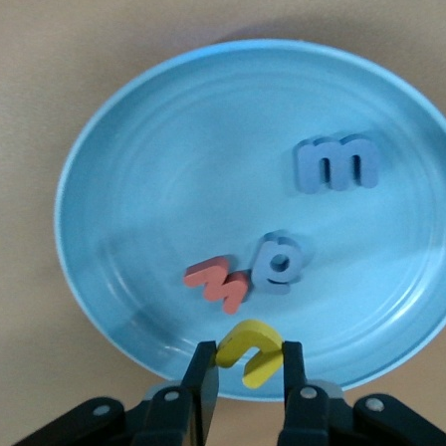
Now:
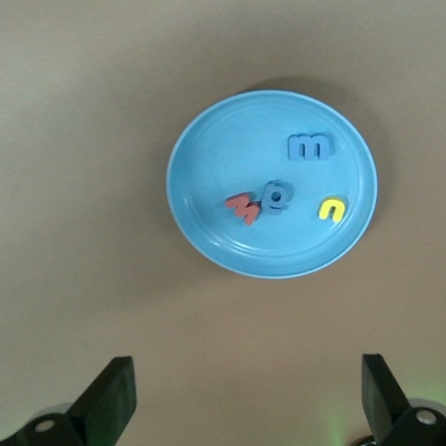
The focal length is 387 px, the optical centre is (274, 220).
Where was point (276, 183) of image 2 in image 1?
[279, 238]
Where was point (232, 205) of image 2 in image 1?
[197, 282]
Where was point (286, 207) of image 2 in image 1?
[298, 279]
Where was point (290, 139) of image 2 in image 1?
[299, 151]
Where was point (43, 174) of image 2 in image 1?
out of view
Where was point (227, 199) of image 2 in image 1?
[187, 271]
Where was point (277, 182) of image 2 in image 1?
[281, 236]
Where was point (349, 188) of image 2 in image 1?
[418, 236]
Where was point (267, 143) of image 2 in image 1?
[253, 162]
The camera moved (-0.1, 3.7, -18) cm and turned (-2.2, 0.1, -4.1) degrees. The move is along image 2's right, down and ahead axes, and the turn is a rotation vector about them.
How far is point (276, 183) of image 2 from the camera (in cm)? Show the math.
Match in image 1: (279, 238)
Lens distortion: small
Without the rotation = (279, 238) rotated by (2.2, -0.1, 4.1) degrees = (278, 223)
Parallax in y = 223 - 183 = 40 px
Pixels from centre = 223 - 220 = 3 px
Depth = (focal length * move down - pixels from centre * move ahead) / parallax = (387 * 3.7 - 3 * (-18)) / 40 = (1431.9 - (-54)) / 40 = 1485.9 / 40 = 37.1 cm
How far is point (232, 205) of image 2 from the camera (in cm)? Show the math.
Match in image 1: (197, 282)
Lens distortion: small
Without the rotation = (197, 282) rotated by (2.2, -0.1, 4.1) degrees = (193, 261)
Parallax in y = 261 - 205 = 56 px
Pixels from centre = 261 - 220 = 41 px
Depth = (focal length * move down - pixels from centre * move ahead) / parallax = (387 * 3.7 - 41 * (-18)) / 56 = (1431.9 - (-738)) / 56 = 2169.9 / 56 = 38.7 cm
